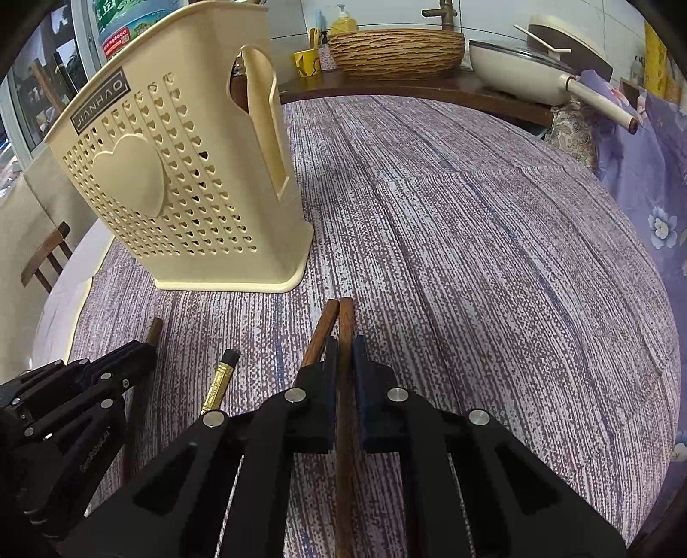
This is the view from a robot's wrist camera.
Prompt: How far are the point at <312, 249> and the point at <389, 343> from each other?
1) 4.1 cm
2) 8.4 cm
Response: 2)

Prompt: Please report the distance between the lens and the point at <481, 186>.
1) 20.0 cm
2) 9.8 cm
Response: 1)

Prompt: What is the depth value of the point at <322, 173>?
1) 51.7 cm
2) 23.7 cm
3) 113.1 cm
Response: 2)

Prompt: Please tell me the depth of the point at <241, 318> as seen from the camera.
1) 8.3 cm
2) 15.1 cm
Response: 2)

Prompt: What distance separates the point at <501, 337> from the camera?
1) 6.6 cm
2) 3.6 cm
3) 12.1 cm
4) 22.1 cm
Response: 3)

